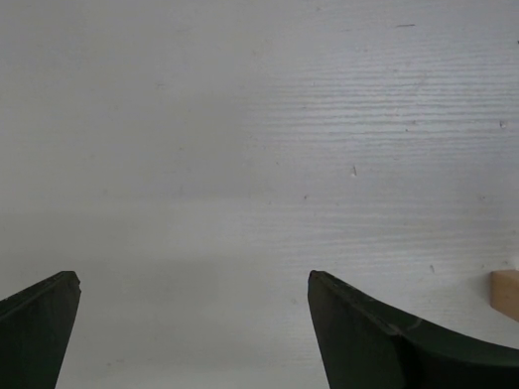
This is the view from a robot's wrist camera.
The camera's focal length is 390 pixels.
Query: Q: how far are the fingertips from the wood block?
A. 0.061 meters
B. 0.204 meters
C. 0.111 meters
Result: B
